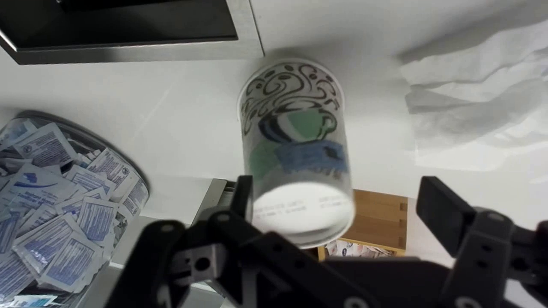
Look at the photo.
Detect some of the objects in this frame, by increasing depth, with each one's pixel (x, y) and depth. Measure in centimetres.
1. paper cup: [290, 111]; 20.0 cm
2. white wipe packet: [15, 276]; 32.6 cm
3. white wipe packet: [9, 227]; 33.5 cm
4. white wipe packet: [37, 248]; 34.4 cm
5. white wipe packet: [45, 213]; 35.8 cm
6. white wipe packet: [33, 186]; 36.0 cm
7. white wipe packet: [12, 165]; 36.8 cm
8. white wipe packet: [75, 265]; 37.5 cm
9. bowl of packets: [68, 197]; 37.7 cm
10. white wipe packet: [73, 205]; 37.9 cm
11. white wipe packet: [48, 146]; 38.9 cm
12. white wipe packet: [17, 130]; 39.7 cm
13. white wipe packet: [90, 181]; 39.9 cm
14. white wipe packet: [96, 218]; 39.9 cm
15. white wipe packet: [118, 171]; 42.8 cm
16. white wipe packet: [135, 199]; 46.2 cm

